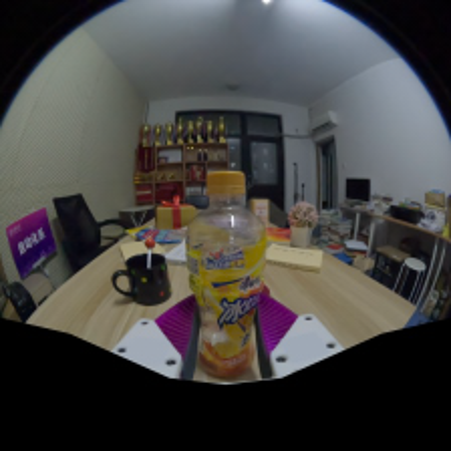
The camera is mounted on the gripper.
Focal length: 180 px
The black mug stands 7.8 centimeters high.
